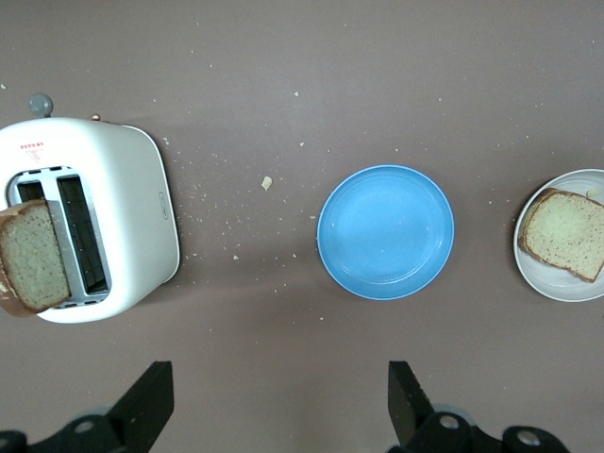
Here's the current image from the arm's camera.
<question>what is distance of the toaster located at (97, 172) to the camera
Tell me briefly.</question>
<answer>Its depth is about 37.5 cm.</answer>
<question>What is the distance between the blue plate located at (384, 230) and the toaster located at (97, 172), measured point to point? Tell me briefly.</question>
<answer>My estimate is 38.0 cm.</answer>
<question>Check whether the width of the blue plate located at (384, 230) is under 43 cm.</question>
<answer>yes</answer>
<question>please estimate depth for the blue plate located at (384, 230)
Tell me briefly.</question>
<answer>It's about 54.7 cm away.</answer>
